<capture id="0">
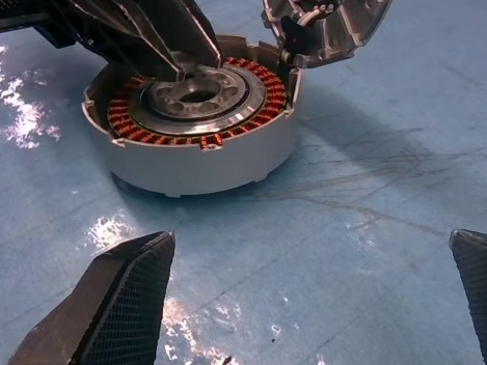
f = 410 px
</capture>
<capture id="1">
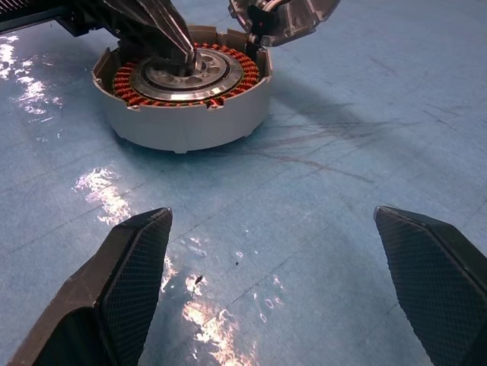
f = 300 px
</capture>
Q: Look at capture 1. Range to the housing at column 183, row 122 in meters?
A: 0.141 m from the camera.
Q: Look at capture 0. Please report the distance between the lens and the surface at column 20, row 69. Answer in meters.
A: It's 0.276 m away.
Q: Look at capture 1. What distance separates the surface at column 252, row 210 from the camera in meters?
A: The surface at column 252, row 210 sits about 0.141 m away.
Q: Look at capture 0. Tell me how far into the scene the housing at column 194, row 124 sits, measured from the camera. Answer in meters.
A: It's about 0.172 m away.
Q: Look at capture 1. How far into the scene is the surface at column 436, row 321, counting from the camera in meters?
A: The camera is 0.070 m from the surface at column 436, row 321.
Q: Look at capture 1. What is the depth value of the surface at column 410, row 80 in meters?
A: 0.220 m.
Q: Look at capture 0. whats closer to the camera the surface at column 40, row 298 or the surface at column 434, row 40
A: That would be the surface at column 40, row 298.
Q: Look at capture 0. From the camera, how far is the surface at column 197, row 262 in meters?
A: Roughly 0.157 m.
